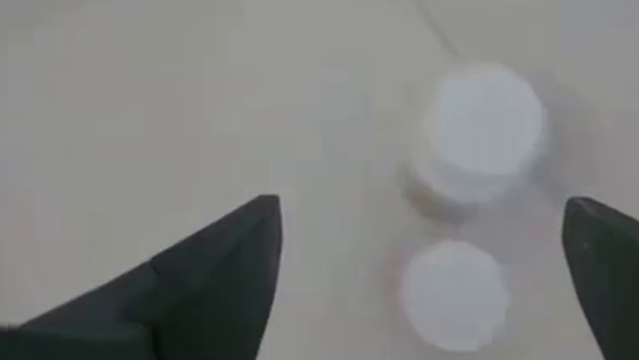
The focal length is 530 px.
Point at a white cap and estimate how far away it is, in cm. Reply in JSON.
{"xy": [456, 297], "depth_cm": 19.2}
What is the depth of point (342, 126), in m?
0.284
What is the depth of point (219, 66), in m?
0.293
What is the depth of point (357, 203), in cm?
27.3
